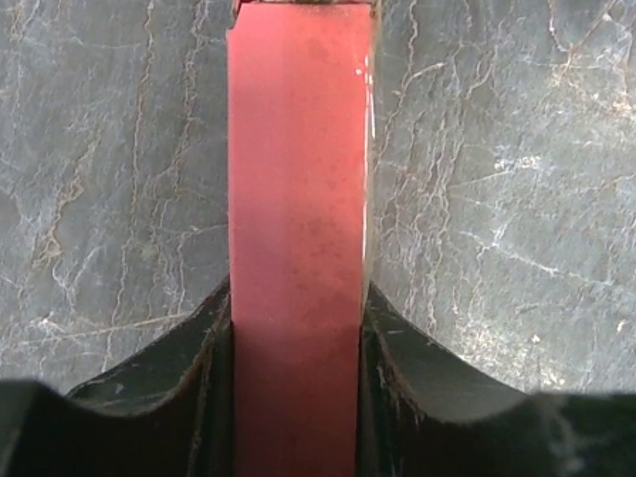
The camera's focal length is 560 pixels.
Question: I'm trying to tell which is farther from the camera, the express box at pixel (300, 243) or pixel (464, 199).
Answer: It would be pixel (464, 199).

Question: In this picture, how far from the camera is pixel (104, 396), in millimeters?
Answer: 71 millimeters, roughly.

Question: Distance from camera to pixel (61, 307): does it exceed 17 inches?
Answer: No.

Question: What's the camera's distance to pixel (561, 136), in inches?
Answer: It's about 6.7 inches away.

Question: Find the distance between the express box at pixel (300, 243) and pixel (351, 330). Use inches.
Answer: About 0.8 inches.

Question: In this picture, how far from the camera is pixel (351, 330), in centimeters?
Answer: That's 10.6 centimeters.

